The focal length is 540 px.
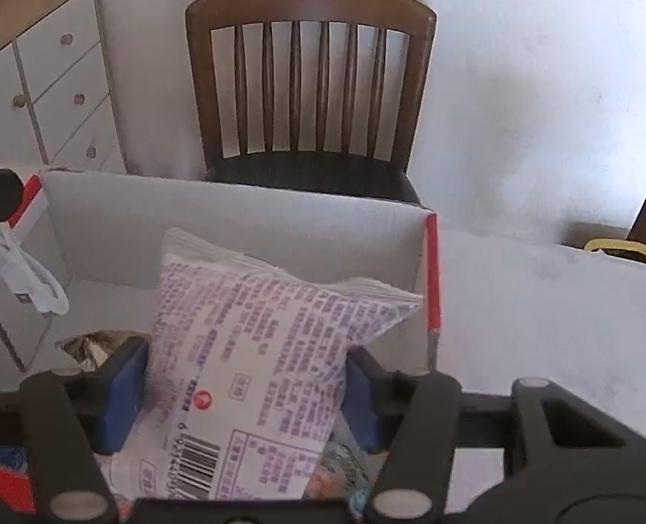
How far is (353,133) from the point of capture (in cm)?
109.4

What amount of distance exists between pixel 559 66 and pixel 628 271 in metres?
0.669

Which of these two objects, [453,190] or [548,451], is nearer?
[548,451]

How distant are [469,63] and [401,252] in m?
0.782

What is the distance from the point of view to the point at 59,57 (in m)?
0.883

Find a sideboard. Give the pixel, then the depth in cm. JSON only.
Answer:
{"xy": [49, 62], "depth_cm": 85.3}

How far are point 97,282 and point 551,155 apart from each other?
101.1 centimetres

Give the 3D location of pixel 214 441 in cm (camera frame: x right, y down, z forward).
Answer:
(-2.2, 3.9, 11.3)

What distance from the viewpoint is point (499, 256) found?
1.530 feet

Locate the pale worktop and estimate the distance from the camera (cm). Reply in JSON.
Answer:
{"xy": [587, 305], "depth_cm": 43.3}

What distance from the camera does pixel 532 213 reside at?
4.052 ft

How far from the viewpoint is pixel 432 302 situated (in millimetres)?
292

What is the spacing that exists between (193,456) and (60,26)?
99.2 cm

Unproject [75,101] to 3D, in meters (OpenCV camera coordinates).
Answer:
(-0.485, -0.316, 0.974)

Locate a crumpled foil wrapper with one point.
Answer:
(92, 349)

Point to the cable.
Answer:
[29,277]

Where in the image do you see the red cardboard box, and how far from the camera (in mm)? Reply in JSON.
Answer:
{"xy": [432, 277], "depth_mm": 307}

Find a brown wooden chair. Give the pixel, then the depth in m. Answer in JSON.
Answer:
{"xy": [317, 1], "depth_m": 0.891}

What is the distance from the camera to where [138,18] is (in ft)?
3.312

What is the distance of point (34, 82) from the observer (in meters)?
0.819

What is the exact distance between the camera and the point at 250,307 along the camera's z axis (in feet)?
0.416

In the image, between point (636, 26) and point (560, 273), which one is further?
point (636, 26)

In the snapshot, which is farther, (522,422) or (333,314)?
(333,314)
